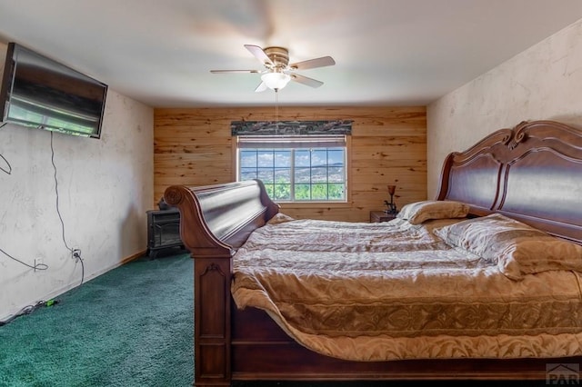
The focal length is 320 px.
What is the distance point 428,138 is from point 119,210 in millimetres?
4457

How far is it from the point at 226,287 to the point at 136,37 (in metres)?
2.06

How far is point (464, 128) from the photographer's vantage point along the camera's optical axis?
3.73 metres

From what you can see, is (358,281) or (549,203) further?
(549,203)

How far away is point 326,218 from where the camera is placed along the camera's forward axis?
16.3 feet

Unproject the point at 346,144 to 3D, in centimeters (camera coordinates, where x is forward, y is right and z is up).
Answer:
(489, 85, 74)

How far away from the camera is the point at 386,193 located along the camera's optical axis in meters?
4.89

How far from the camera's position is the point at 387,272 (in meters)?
1.65

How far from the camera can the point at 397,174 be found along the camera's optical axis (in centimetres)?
486

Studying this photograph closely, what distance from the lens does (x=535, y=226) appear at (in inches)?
85.7

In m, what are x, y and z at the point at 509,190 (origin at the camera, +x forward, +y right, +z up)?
(2.54, 1.73, 0.03)

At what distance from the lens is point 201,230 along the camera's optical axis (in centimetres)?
153

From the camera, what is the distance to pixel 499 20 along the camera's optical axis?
2.17 metres

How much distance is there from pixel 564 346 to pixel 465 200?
6.12ft

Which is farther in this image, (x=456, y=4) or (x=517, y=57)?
(x=517, y=57)

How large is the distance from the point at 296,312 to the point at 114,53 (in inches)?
105

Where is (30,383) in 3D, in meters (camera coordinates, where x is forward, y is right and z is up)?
(1.77, -1.44, -1.05)

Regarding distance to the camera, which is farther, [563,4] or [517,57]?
[517,57]

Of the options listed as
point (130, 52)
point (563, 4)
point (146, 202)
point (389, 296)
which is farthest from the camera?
point (146, 202)

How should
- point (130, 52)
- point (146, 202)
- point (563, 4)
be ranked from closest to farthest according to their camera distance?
point (563, 4) → point (130, 52) → point (146, 202)

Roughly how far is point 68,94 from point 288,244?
256cm

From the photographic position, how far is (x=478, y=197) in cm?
293

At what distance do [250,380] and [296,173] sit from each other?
372cm
